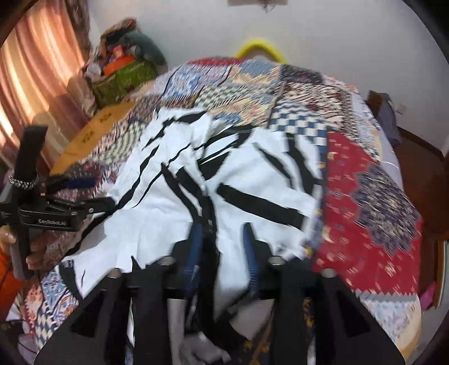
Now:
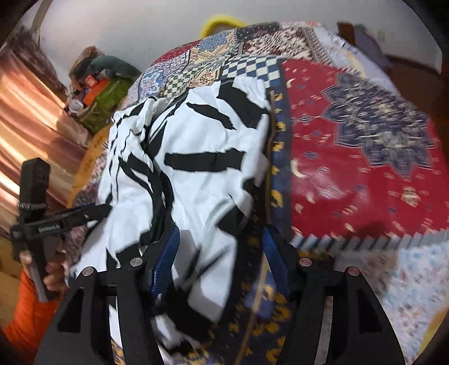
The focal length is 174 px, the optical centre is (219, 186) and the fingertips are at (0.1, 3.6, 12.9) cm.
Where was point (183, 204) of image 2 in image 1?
[231, 238]
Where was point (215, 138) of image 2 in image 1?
[276, 191]
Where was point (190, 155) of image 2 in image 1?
[248, 196]
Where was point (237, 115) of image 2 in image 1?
[300, 179]
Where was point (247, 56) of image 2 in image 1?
[298, 108]
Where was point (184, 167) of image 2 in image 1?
[238, 204]
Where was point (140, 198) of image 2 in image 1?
[177, 214]
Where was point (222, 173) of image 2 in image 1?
[279, 226]
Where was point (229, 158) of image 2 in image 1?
[289, 215]
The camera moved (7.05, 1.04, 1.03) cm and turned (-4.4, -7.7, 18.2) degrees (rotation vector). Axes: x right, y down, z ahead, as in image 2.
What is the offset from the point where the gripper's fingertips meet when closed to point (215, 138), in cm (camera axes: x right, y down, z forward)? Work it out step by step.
Same point in image 1: (276, 191)
Lens distortion: small
With the camera's turn undone = (276, 191) rotated by (4.4, 7.7, -18.2) degrees = (300, 155)
Parallax in x = 300 - 215 = 85 px
Pixels from centre = 300 - 219 = 81 px
Depth = (focal length * move right - pixels from centre * move ahead) / parallax = (174 * 7.05 - 81 * 1.03) / 85 = (1226.7 - 83.43) / 85 = 1143.27 / 85 = 13.5 cm
Right of the camera = (x - centre x) * depth / focal length = (215 - 219) * 13.5 / 174 = -0.3 cm
Down from the camera = (y - centre y) * depth / focal length = (138 - 186) * 13.5 / 174 = -3.7 cm
From the fingertips = (right, down, depth) - fingertips = (-0.3, -3.7, 13.5) - (0.1, 3.6, 12.9) = (-0.4, -7.3, 0.6) cm
Is that point where the fingertips would close? no
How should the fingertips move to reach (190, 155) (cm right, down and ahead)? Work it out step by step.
Same point in image 1: (248, 196)
Lens distortion: small
With the camera's turn undone = (248, 196) rotated by (4.4, 7.7, -18.2) degrees = (272, 169)
Parallax in x = 272 - 190 = 82 px
Pixels from centre = 272 - 219 = 53 px
Depth = (focal length * move right - pixels from centre * move ahead) / parallax = (174 * 7.05 - 53 * 1.03) / 82 = (1226.7 - 54.59) / 82 = 1172.11 / 82 = 14.3 cm
Right of the camera = (x - centre x) * depth / focal length = (190 - 219) * 14.3 / 174 = -2.4 cm
Down from the camera = (y - centre y) * depth / focal length = (155 - 186) * 14.3 / 174 = -2.5 cm
From the fingertips = (right, down, depth) - fingertips = (-2.4, -2.5, 14.3) - (0.1, 3.6, 12.9) = (-2.5, -6.1, 1.4) cm
Is that point where the fingertips would close? no
